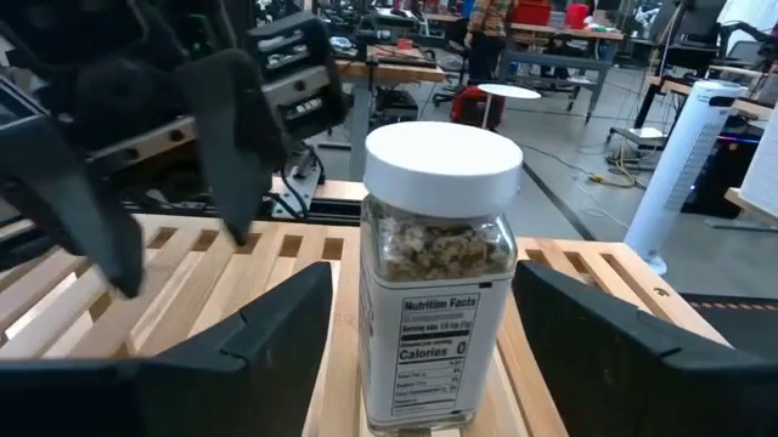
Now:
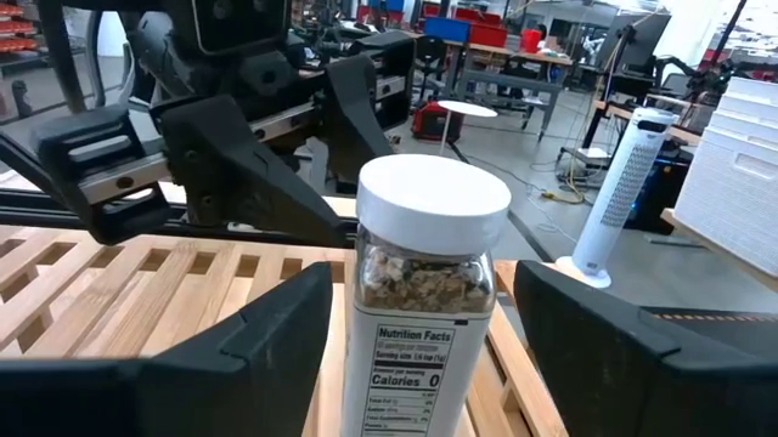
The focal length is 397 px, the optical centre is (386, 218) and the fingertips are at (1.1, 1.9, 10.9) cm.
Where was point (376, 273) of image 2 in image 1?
[395, 246]
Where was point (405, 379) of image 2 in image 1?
[432, 350]
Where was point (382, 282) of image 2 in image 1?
[403, 254]
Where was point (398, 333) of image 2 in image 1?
[423, 304]
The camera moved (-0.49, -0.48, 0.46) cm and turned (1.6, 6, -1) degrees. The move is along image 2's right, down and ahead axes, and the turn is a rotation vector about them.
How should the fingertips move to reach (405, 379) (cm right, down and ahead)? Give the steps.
Match in image 1: (432, 350)
Lens distortion: small
With the camera's turn undone = (432, 350) rotated by (-1.6, -6, 1) degrees = (388, 362)
Shift in x = 388 - 405 = -17 px
Pixels from centre = 388 - 386 = 2 px
Depth = (focal length * move right - pixels from centre * move ahead) / shift = (397 * (-0.49) - 2 * 0.46) / (-17) = (-194.53 - 0.92) / (-17) = -195.45 / (-17) = 11.5 cm
Right of the camera = (x - centre x) * depth / focal length = (405 - 386) * 11.5 / 397 = 0.6 cm
Down from the camera = (y - centre y) * depth / focal length = (379 - 218) * 11.5 / 397 = 4.7 cm
Offset = (right, down, depth) - fingertips = (0.6, 4.7, 11.5) - (1.1, 1.9, 10.9) = (-0.5, 2.8, 0.6) cm
Between the fingers? no
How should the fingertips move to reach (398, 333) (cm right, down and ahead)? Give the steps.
Match in image 1: (423, 304)
Lens distortion: small
With the camera's turn undone = (423, 304) rotated by (-1.6, -6, 1) degrees = (380, 316)
Shift in x = 380 - 398 = -18 px
Pixels from centre = 380 - 386 = -6 px
Depth = (focal length * move right - pixels from centre * move ahead) / shift = (397 * (-0.49) - (-6) * 0.46) / (-18) = (-194.53 - (-2.76)) / (-18) = -191.77 / (-18) = 10.7 cm
Right of the camera = (x - centre x) * depth / focal length = (398 - 386) * 10.7 / 397 = 0.3 cm
Down from the camera = (y - centre y) * depth / focal length = (333 - 218) * 10.7 / 397 = 3.1 cm
Offset = (right, down, depth) - fingertips = (0.3, 3.1, 10.7) - (1.1, 1.9, 10.9) = (-0.8, 1.2, -0.2) cm
Between the fingers? maybe
